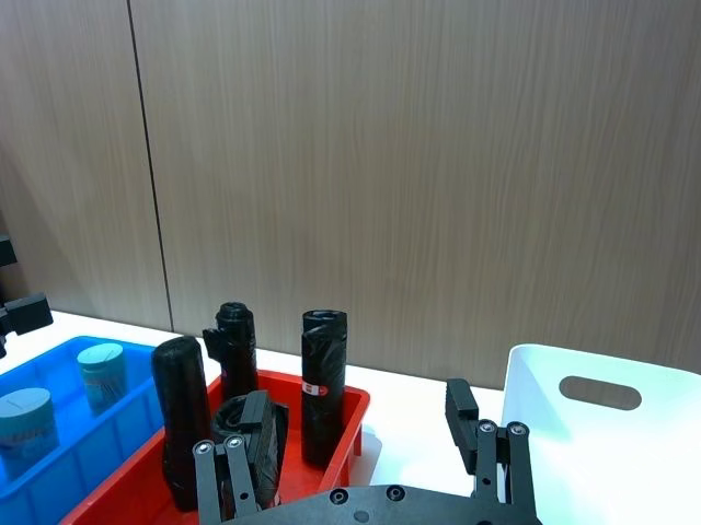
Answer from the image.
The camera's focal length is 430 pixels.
real distance pixel (x=484, y=245) to the cotton swabs at (x=101, y=365)	48.1 cm
camera depth of the cotton swabs at (x=101, y=365)	49.5 cm
pixel (x=380, y=241) z-depth	58.4 cm
pixel (x=444, y=479) distance from viewpoint	44.6 cm
range to pixel (x=495, y=295)	55.7 cm
measured distance pixel (x=444, y=479) to pixel (x=111, y=348)	41.3 cm
